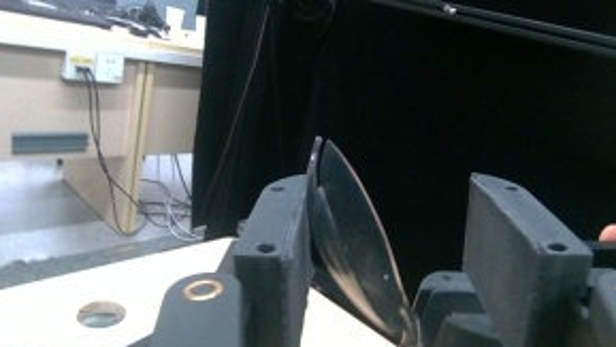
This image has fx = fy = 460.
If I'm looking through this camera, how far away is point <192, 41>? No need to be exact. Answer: 6 feet.
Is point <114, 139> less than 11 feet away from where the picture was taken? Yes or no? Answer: Yes.
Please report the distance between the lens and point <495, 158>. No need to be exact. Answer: 4 feet.
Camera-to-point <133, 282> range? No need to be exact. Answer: 2 feet.
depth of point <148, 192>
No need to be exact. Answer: 7 feet.
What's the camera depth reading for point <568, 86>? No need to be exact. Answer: 3 feet.
